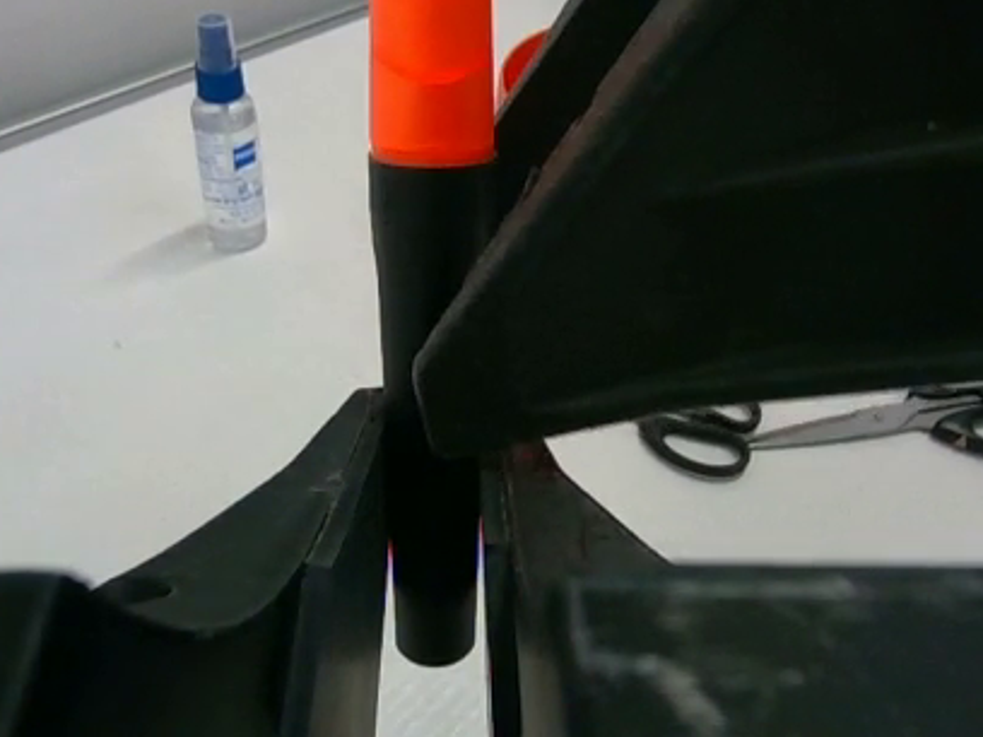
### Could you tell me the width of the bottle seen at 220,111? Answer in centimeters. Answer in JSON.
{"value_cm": 2.9}

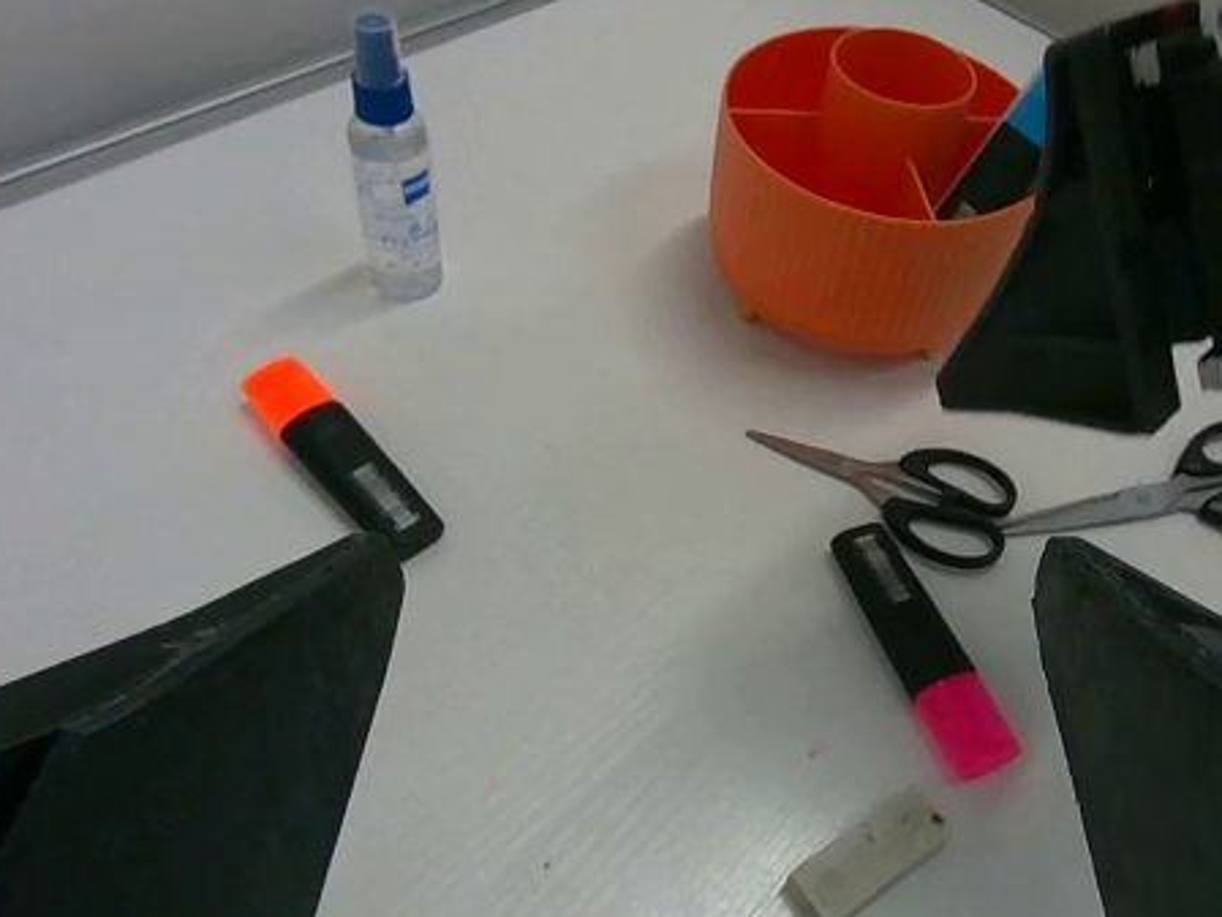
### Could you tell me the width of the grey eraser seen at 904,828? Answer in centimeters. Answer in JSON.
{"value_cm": 2.2}

